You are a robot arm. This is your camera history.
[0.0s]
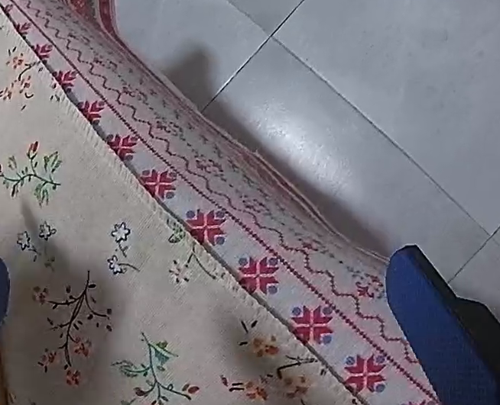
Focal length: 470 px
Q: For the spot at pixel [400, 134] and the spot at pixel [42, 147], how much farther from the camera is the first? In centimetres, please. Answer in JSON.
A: {"estimate_cm": 21.0}
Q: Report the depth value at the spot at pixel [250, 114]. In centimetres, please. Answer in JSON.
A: {"estimate_cm": 48.0}
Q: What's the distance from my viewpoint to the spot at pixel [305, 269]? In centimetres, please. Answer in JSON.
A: {"estimate_cm": 18.6}
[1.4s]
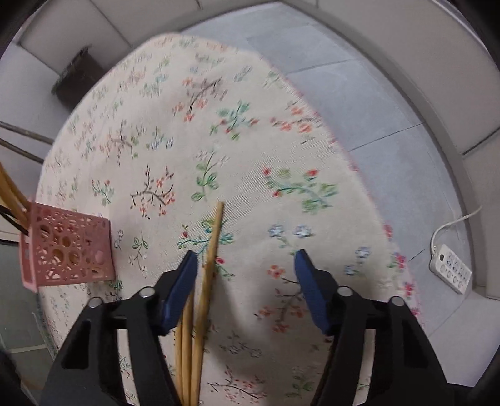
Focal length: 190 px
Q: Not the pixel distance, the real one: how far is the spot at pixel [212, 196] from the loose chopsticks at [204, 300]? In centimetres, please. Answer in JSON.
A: {"estimate_cm": 8.4}
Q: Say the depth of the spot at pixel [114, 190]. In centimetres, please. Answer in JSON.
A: {"estimate_cm": 18.1}
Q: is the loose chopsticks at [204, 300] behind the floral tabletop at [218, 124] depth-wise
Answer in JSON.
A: {"estimate": false}
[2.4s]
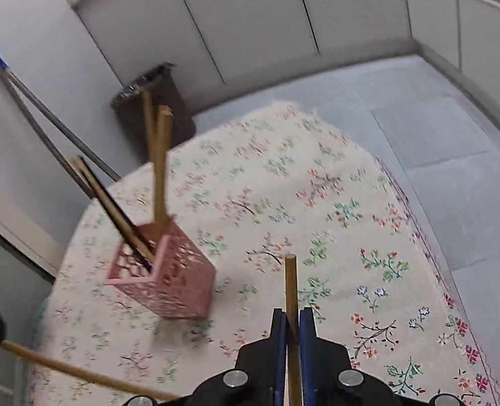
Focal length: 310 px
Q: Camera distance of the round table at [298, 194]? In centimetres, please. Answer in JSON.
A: {"estimate_cm": 39.2}
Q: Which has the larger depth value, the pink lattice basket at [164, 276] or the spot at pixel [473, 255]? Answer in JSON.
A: {"estimate": "spot at pixel [473, 255]"}
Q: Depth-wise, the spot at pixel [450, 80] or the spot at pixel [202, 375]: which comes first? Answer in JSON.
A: {"estimate": "spot at pixel [202, 375]"}
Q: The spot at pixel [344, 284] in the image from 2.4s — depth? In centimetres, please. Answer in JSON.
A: {"estimate_cm": 29.1}
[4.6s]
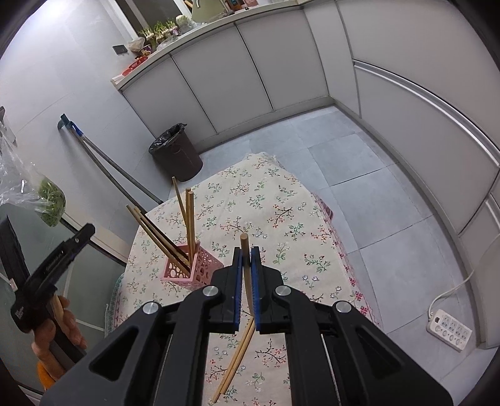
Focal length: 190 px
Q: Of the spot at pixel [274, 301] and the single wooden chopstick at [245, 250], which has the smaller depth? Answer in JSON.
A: {"estimate": "spot at pixel [274, 301]"}
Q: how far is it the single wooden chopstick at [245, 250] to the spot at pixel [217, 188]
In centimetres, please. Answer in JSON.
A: {"estimate_cm": 45.4}
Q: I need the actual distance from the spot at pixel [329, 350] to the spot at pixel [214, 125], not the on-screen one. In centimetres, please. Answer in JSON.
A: {"estimate_cm": 131.2}
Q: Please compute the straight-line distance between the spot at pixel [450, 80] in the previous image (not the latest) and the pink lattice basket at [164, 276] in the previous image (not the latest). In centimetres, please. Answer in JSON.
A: {"estimate_cm": 115.1}
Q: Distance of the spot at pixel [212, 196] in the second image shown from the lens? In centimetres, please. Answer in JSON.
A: {"estimate_cm": 15.3}
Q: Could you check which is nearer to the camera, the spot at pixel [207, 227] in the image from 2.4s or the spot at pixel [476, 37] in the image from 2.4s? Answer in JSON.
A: {"estimate": "spot at pixel [207, 227] in the image from 2.4s"}
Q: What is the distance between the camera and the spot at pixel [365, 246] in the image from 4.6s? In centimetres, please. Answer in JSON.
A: {"estimate_cm": 54.5}
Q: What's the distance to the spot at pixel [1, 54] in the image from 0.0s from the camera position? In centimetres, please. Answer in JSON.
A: {"estimate_cm": 24.4}
